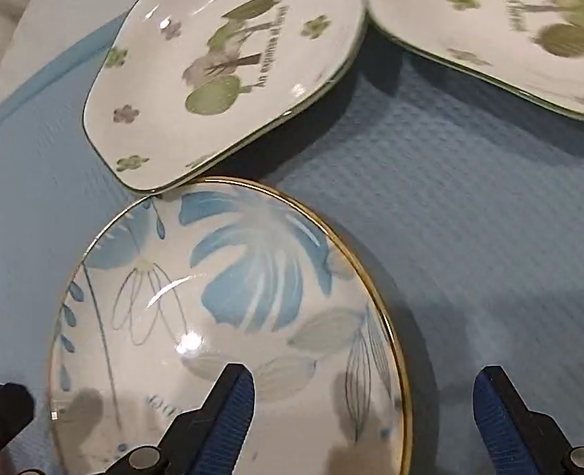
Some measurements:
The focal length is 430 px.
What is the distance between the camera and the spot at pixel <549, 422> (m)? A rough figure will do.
~0.07 m

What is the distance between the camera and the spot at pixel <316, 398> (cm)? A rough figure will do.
~16 cm

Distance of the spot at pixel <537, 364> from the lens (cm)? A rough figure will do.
~13 cm

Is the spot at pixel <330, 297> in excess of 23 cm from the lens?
no

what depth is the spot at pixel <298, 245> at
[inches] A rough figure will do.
~7 in

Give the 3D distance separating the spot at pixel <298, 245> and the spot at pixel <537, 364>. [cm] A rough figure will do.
~10 cm

